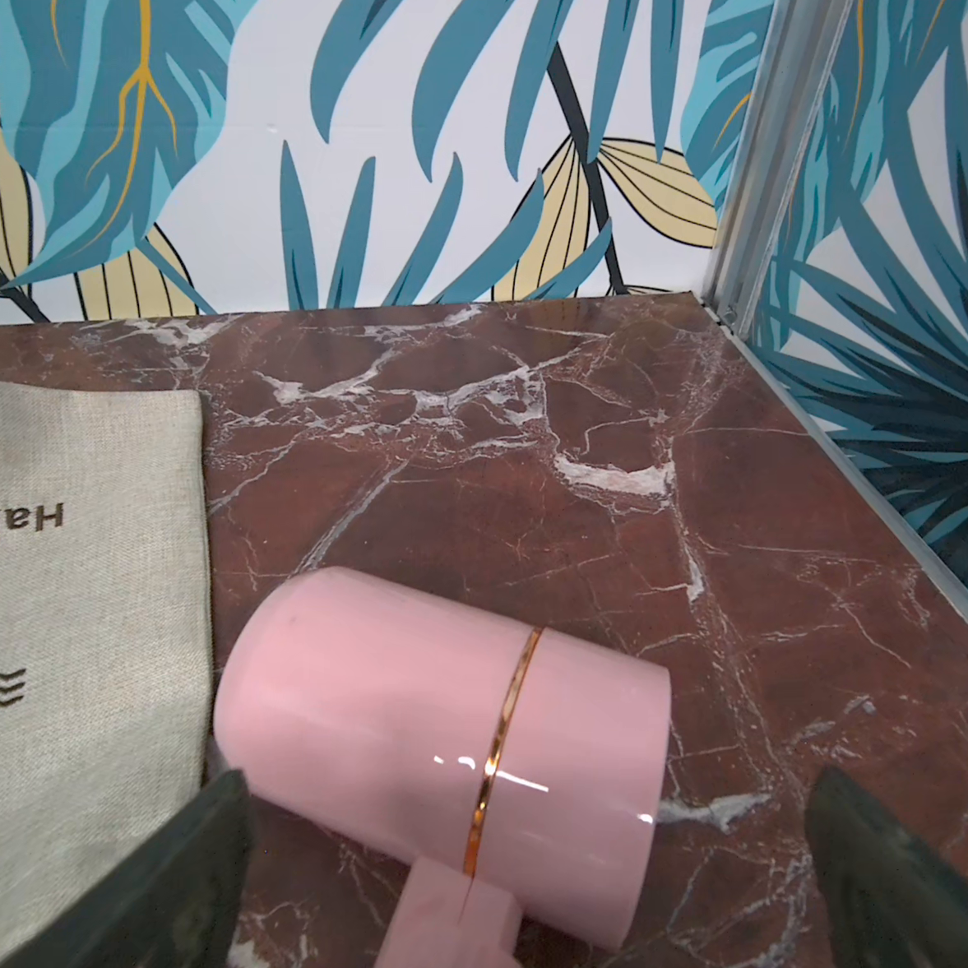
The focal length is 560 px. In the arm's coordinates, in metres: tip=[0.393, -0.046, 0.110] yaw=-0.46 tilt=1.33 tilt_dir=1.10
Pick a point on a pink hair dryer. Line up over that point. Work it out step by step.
Pink hair dryer: at (460, 736)
Spot straight below the gripper: (519, 890)
Offset right in the picture: about -0.015 m
Offset up in the picture: about 0.025 m
Picture right, in the arm's axes = (cos(yaw), sin(yaw)) = (cos(-0.46), sin(-0.46)) = (0.896, -0.444)
Picture up, in the arm's axes = (-sin(yaw), cos(yaw)) = (0.444, 0.896)
Move = offset right * picture right + offset up * picture up = -0.015 * (0.896, -0.444) + 0.025 * (0.444, 0.896) = (-0.002, 0.029) m
New position = tip + move = (0.393, -0.046) + (-0.002, 0.029) = (0.391, -0.017) m
Distance to move = sqrt((-0.002)^2 + 0.029^2) = 0.029 m
Already lined up (within 0.02 m)? 0.029 >= 0.02, so no
